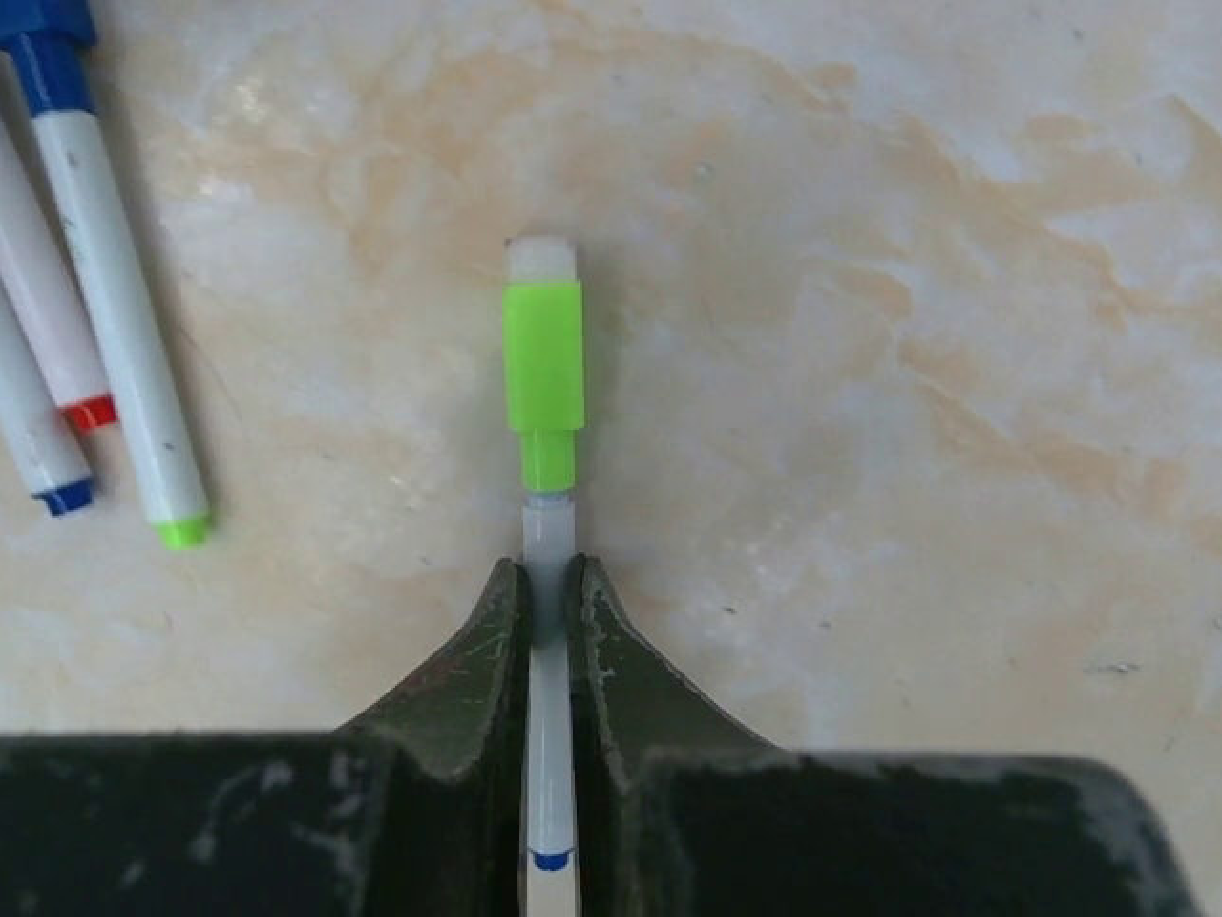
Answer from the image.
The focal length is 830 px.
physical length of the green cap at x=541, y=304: 3 centimeters
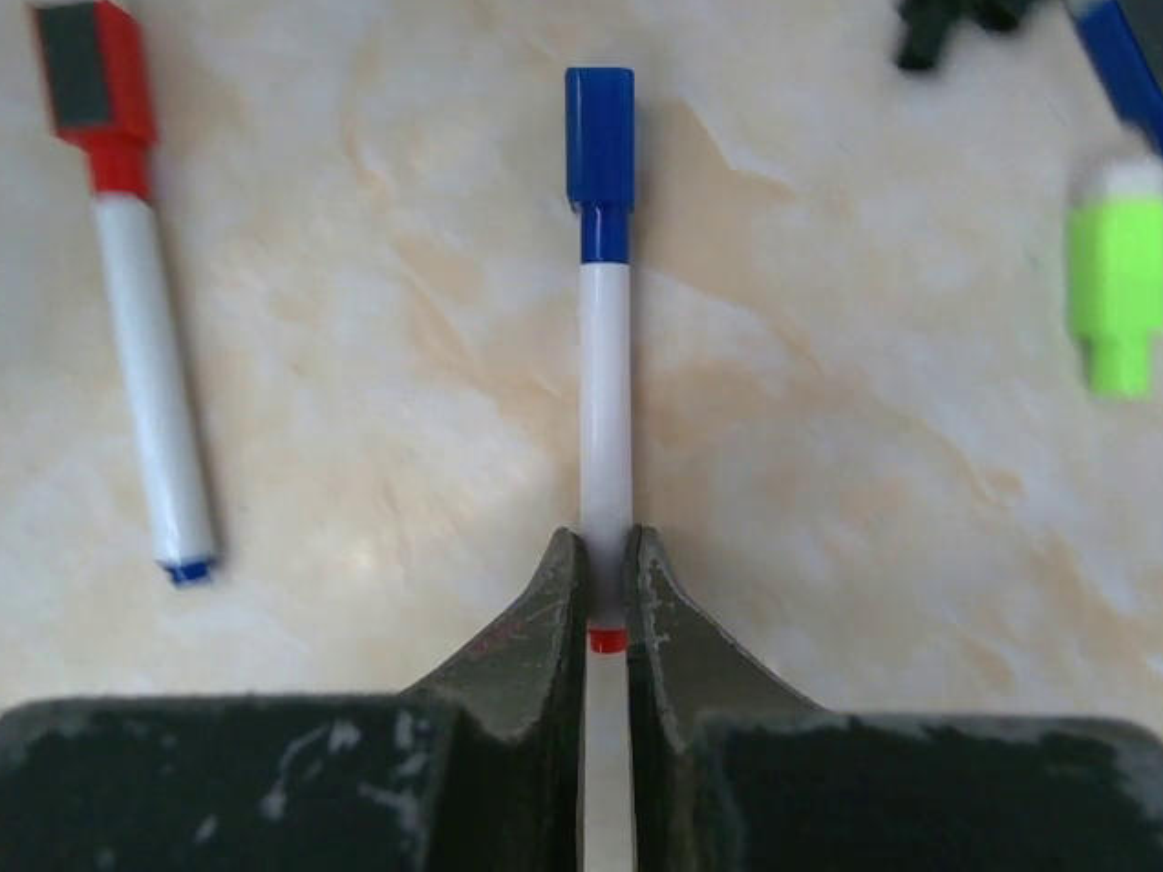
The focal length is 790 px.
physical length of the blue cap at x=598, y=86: 3 centimeters
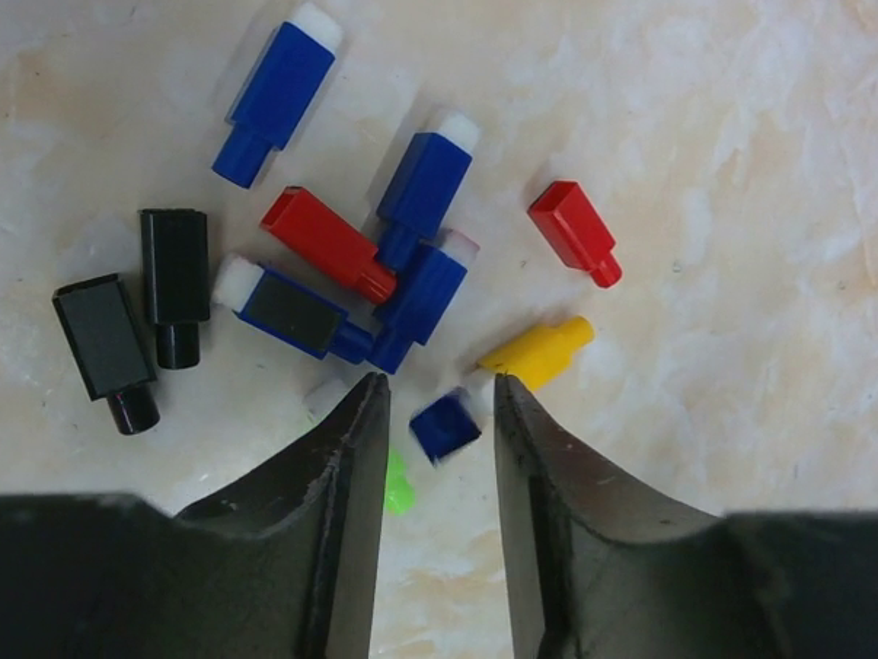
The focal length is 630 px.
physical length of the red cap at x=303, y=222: 3 centimeters
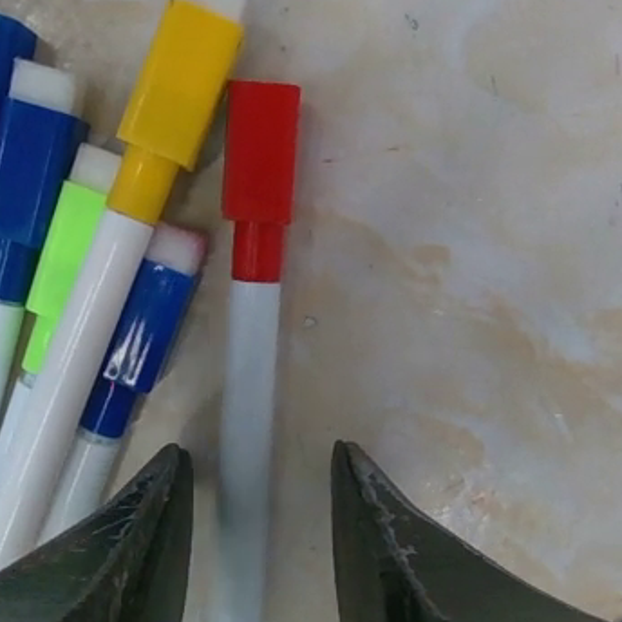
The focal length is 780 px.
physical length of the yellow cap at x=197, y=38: 4 centimeters
